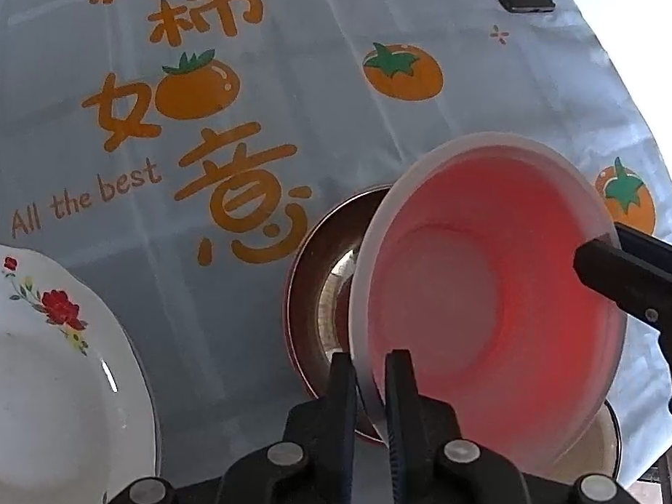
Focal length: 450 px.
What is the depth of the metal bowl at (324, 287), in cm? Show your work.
Real size ≈ 8.3 cm
Edge pixels: (302, 380), (345, 201)
Apparent size = sqrt((345 - 302)^2 + (380 - 201)^2) = 184 px
Depth = focal length * real size / apparent size = 450 * 8.3 / 184 = 20.3 cm
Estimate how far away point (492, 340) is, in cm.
18.7
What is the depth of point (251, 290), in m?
0.242
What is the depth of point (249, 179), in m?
0.257
